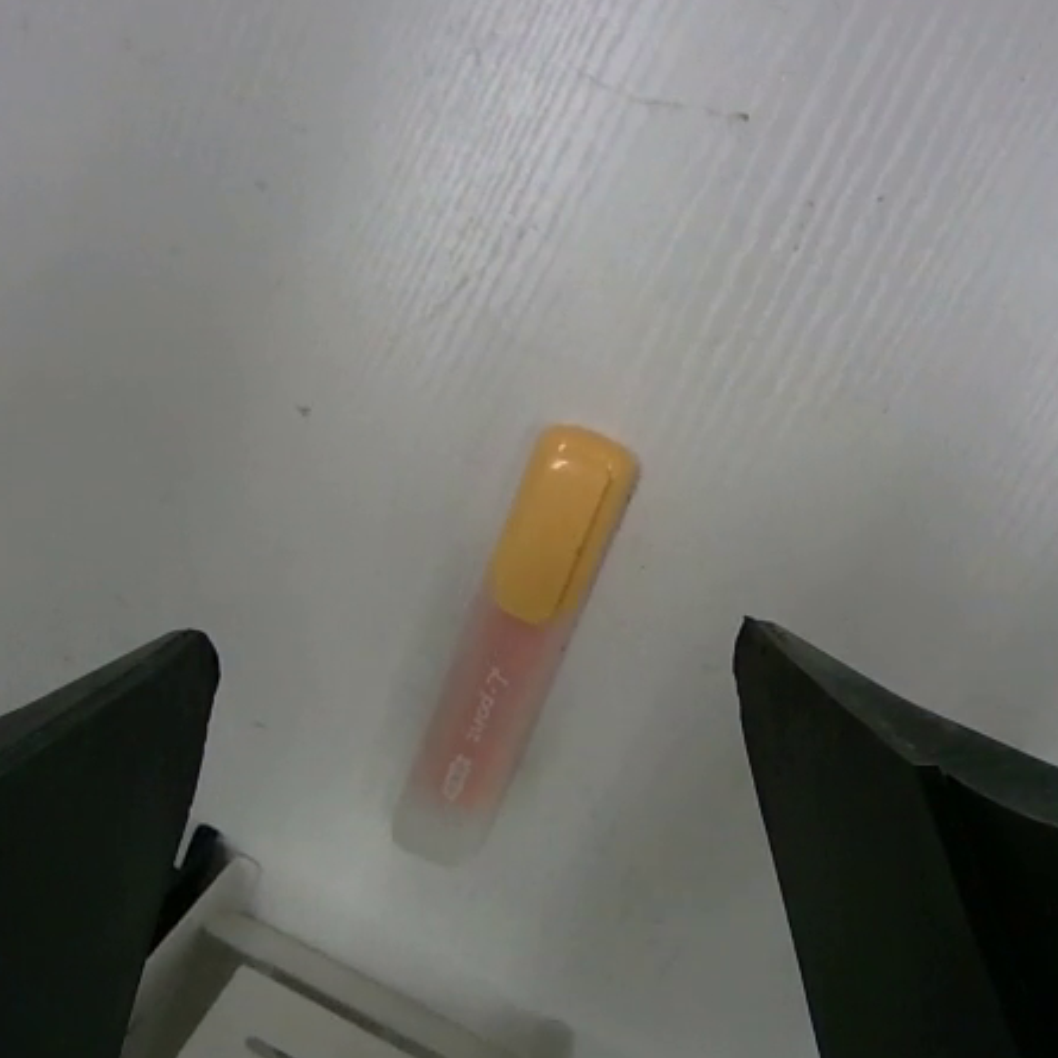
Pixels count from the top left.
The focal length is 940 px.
Looking at the picture, what's the actual width of the orange highlighter (m)?
0.024 meters.
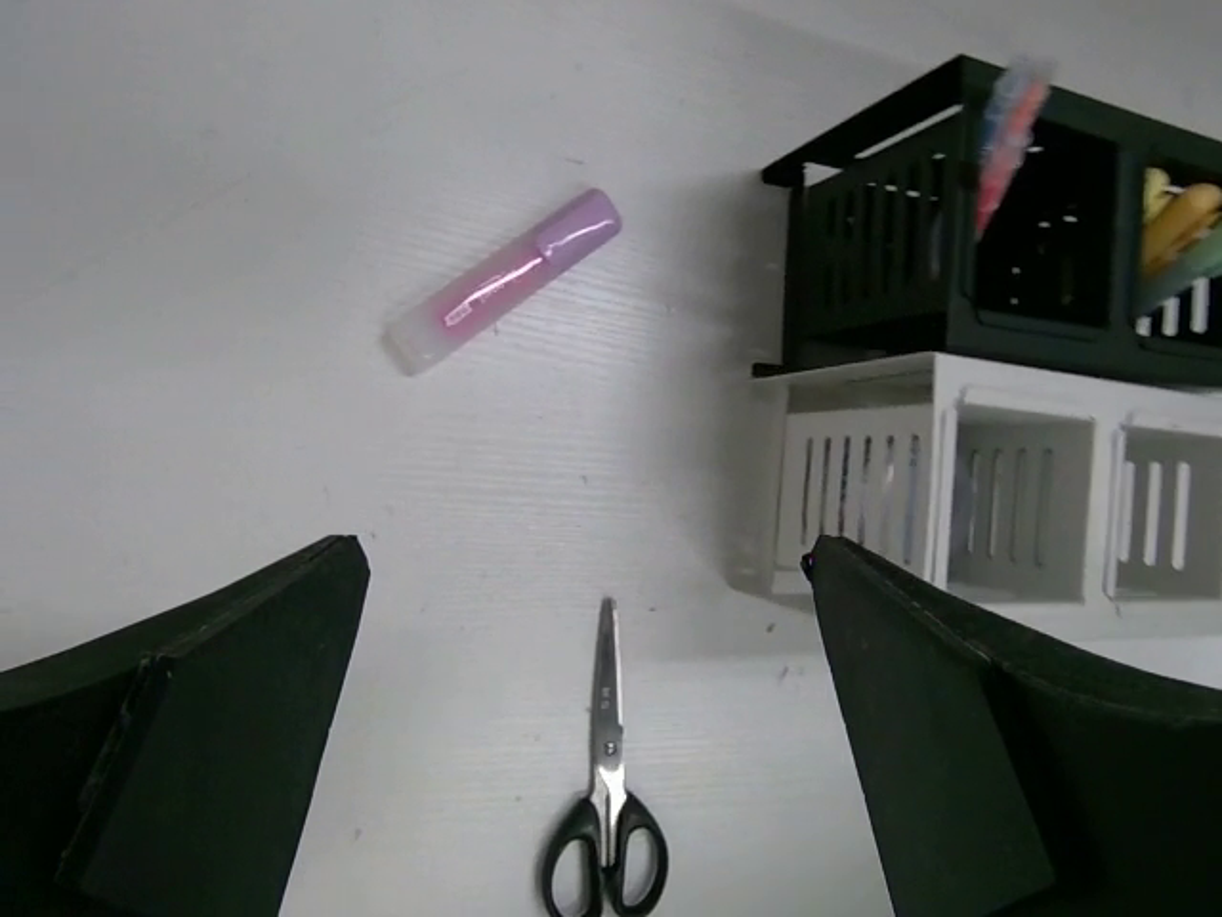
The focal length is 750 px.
Looking at the picture, what's the actual width of the pink highlighter (m)?
0.023 meters.
